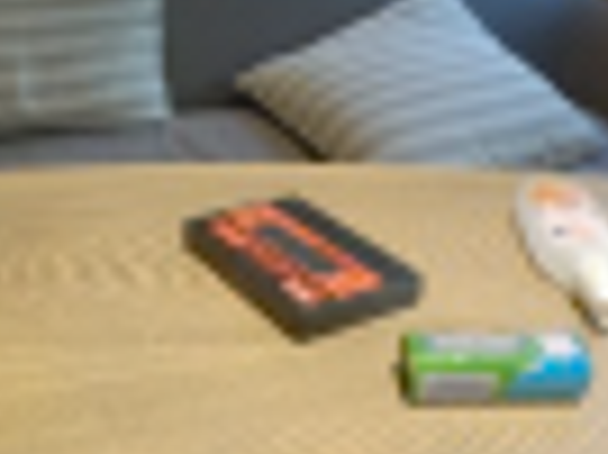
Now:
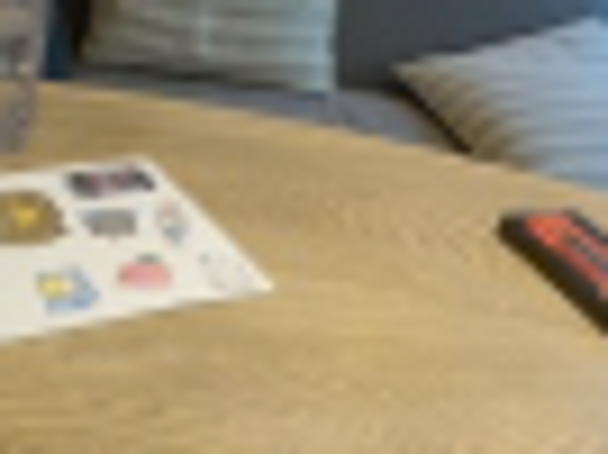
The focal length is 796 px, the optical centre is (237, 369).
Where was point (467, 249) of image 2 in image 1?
[137, 273]
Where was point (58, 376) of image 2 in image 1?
out of view
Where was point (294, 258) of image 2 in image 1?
out of view
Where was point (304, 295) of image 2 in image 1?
out of view
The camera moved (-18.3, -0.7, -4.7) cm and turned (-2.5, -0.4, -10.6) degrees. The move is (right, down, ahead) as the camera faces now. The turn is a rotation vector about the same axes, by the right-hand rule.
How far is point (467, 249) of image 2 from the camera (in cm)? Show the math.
In image 1: (137, 273)
Lens distortion: too large to triangulate
Estimated depth ≈ 47.7 cm
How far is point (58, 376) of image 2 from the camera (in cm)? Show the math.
In image 1: out of view, so can't triangulate
Estimated depth ≈ 32.4 cm
